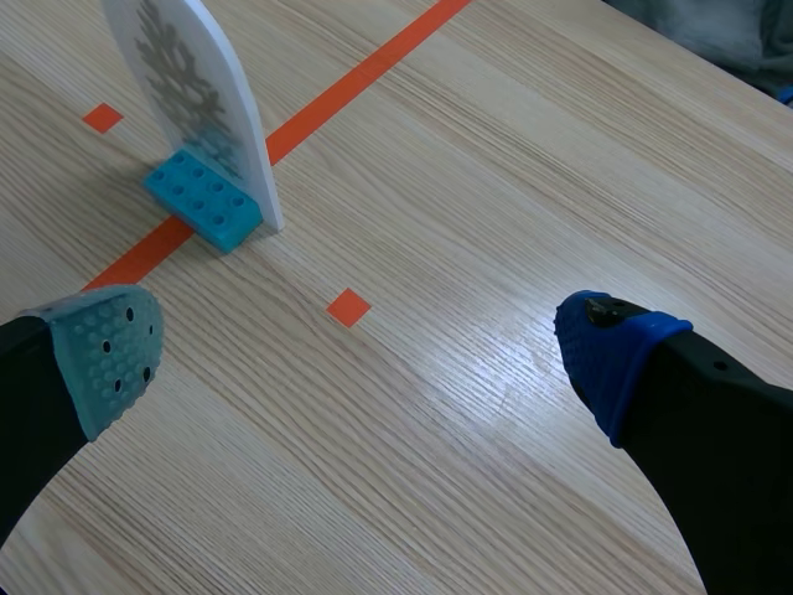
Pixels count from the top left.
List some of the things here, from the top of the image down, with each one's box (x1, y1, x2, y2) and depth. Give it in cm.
1. white plastic board: [103, 0, 284, 231]; 21.6 cm
2. teal building block: [144, 150, 263, 253]; 28.5 cm
3. teal building block: [22, 285, 164, 441]; 9.0 cm

